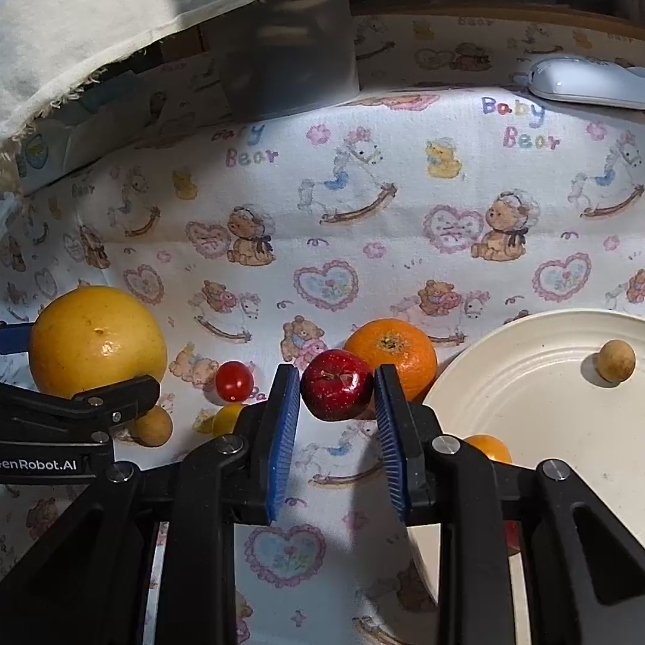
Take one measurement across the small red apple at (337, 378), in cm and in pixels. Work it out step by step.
Physical span ≈ 2.5 cm
Edges: (337, 349), (337, 421)
Span in the image = 421 - 349 = 72 px
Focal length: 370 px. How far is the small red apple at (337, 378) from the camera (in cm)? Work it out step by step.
Distance = focal length * physical span / span in the image = 370 * 2.5 / 72 = 12.8 cm
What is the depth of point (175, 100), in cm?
26.6
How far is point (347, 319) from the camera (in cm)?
21.1
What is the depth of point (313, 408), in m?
0.122
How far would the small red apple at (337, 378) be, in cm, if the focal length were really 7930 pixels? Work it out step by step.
Distance = focal length * physical span / span in the image = 7930 * 2.5 / 72 = 275.3 cm
